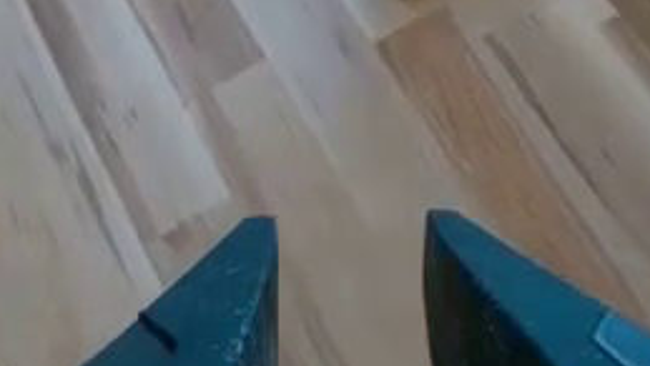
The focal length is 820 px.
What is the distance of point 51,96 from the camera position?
37.1cm

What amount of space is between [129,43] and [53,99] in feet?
0.143

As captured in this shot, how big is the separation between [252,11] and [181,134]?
0.068 metres

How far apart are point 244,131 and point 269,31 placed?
0.051m

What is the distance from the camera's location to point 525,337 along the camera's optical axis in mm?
73

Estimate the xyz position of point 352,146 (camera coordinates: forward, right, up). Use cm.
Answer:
(35.7, 1.1, 1.6)

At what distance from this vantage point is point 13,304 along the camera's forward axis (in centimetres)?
34.5

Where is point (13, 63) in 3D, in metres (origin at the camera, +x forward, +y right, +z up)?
(0.377, -0.149, 0.057)

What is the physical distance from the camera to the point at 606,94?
0.359 m

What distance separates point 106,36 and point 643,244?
0.254m

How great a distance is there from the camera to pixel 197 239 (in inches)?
13.75

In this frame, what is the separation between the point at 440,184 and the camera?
351 mm

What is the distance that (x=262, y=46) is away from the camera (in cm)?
37.3

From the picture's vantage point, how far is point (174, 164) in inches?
14.14

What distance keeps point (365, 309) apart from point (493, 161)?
8.3 cm

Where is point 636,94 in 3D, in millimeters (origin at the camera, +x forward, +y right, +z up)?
(358, 134, 39)

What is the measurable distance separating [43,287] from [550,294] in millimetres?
302

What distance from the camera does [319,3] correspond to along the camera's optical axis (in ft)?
1.240
